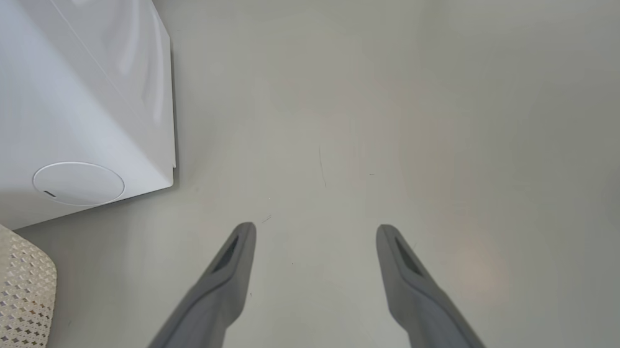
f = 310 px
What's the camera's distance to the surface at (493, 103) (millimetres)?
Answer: roughly 517 millimetres
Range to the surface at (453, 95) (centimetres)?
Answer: roughly 53.4 centimetres
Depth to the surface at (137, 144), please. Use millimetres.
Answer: roughly 378 millimetres
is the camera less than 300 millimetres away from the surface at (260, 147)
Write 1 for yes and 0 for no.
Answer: 0
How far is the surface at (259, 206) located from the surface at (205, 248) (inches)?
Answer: roughly 3.8 inches
